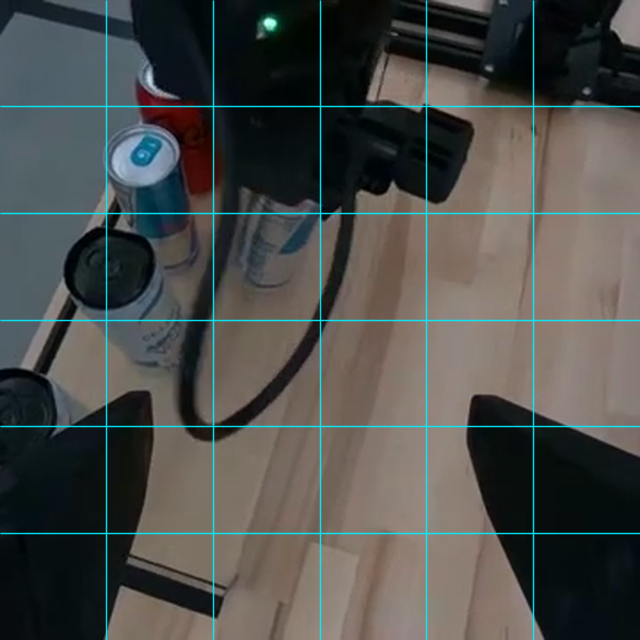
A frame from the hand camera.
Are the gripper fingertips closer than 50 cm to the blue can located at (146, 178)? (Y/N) Y.
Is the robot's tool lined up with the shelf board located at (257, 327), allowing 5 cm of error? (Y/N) N.
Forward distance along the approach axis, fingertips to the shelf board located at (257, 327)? 36.6 cm.
